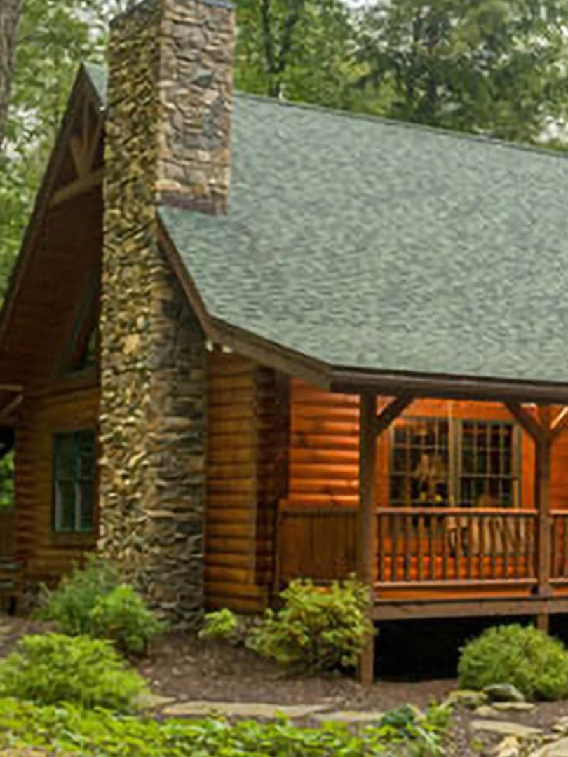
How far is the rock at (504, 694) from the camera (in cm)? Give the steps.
Opposite edges: (483, 692), (523, 693)
Real size ≈ 35.8 cm
Apparent size = √((523 - 483)² + (693 - 692)²) = 40 px
Focal length ≈ 1530 px
Depth = focal length · real size / apparent size = 1530 · 35.8 / 40 = 1369.3 cm
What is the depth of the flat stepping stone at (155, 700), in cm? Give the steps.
Opposite edges: (137, 699), (178, 699)
Real size ≈ 33.8 cm
Apparent size = 178 - 137 = 41 px
Depth = focal length · real size / apparent size = 1530 · 33.8 / 41 = 1261.3 cm
